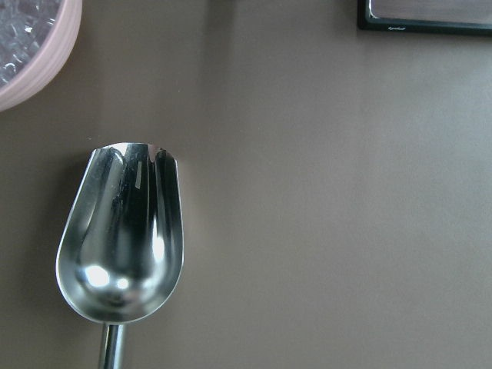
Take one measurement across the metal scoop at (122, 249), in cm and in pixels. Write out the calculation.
Physical size ≈ 14.8 cm
Edge pixels: (99, 322), (156, 146)
Size in pixels = √((156 - 99)² + (322 - 146)²) = 185 px
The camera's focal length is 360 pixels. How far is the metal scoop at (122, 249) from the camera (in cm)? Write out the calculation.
Distance = focal length × physical size / size in pixels = 360 × 14.8 / 185 = 28.8 cm
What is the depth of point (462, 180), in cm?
34.4
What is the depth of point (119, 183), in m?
0.298
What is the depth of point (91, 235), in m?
0.289
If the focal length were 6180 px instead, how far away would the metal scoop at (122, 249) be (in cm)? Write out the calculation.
Distance = focal length × physical size / size in pixels = 6180 × 14.8 / 185 = 494.4 cm
